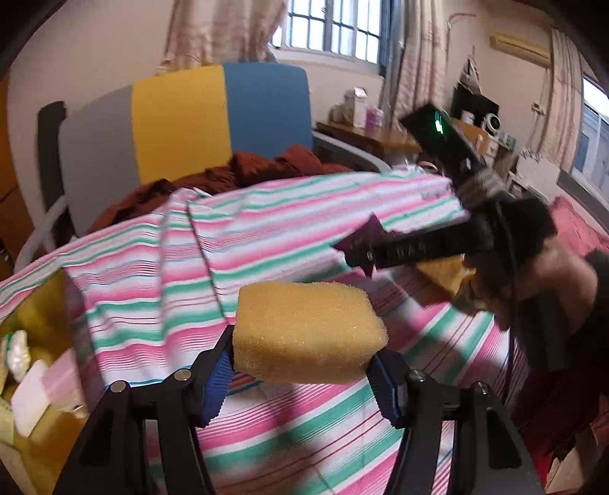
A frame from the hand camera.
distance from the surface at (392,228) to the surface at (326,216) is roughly 11.1 centimeters
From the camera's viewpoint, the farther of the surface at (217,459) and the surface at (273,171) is the surface at (273,171).
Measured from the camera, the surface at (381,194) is 45.1 centimeters away.
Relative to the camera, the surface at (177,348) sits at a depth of 17.8 centimeters.
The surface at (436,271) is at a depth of 22.6 centimeters.
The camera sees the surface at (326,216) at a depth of 36.9 centimeters.
